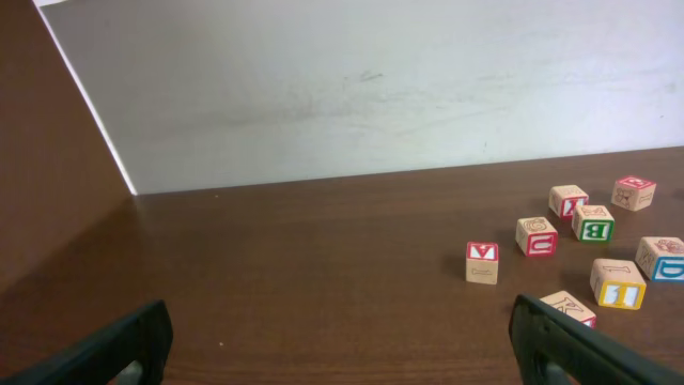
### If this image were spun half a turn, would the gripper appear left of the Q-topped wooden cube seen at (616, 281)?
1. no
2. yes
1

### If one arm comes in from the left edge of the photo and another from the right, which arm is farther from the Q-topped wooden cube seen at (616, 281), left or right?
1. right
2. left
2

